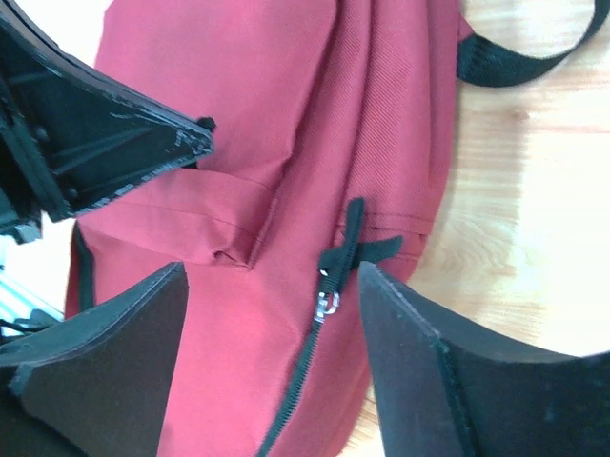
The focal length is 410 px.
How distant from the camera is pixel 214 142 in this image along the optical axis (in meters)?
0.242

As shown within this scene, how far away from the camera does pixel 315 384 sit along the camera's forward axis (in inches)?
7.36

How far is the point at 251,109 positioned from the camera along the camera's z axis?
0.768ft

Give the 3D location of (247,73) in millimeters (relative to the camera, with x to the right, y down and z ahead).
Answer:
(-35, -92, 240)

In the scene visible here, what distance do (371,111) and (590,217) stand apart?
0.127 metres

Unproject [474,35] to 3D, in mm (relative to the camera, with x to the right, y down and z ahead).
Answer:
(93, -106, 231)

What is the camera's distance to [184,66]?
266mm

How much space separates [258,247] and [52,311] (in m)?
0.466

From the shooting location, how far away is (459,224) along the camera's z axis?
25.7cm

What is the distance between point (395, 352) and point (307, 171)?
0.376ft

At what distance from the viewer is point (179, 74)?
10.57 inches

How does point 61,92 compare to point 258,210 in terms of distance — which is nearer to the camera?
point 61,92

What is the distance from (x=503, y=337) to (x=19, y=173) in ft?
0.587

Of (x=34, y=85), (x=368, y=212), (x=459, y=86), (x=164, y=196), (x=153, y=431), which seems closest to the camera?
(x=153, y=431)

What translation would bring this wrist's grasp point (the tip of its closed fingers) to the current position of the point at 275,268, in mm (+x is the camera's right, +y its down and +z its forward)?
(3, 2, 53)

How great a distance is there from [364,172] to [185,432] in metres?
0.220

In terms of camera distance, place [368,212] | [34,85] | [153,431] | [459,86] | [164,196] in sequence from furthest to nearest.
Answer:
[459,86], [164,196], [368,212], [34,85], [153,431]

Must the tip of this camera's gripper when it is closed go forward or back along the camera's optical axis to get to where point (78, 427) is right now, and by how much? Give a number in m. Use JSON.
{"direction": "back", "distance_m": 0.081}

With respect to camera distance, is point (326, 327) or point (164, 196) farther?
point (164, 196)

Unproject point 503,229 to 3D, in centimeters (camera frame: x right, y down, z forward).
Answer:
(11.4, 0.1, 24.4)

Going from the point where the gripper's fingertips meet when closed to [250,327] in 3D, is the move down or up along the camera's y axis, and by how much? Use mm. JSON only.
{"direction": "down", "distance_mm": 36}

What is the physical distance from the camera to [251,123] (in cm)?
23.1

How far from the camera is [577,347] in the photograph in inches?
8.61

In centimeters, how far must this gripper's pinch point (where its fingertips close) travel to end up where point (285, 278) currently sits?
5.3

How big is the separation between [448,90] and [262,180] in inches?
4.04

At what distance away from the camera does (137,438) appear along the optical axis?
0.312 ft

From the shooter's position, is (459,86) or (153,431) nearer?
(153,431)
